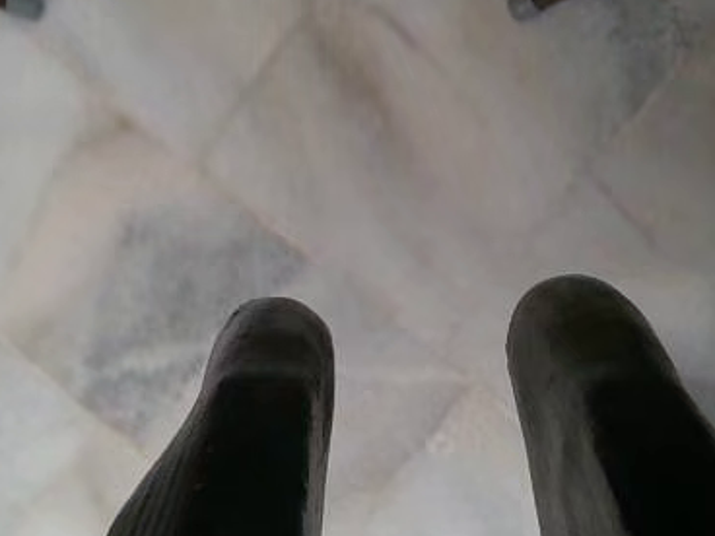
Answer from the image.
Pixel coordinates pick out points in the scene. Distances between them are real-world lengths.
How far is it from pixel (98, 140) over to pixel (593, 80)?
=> 17.6 inches
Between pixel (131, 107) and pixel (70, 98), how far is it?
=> 2.6 inches
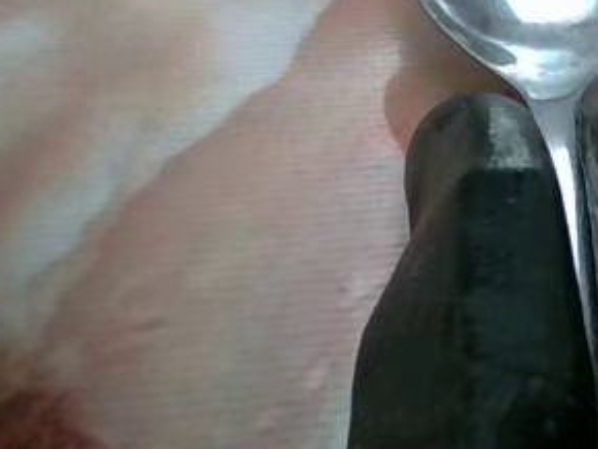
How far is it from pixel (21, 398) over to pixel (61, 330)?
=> 0.3 inches
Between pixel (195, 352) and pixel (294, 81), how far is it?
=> 1.7 inches
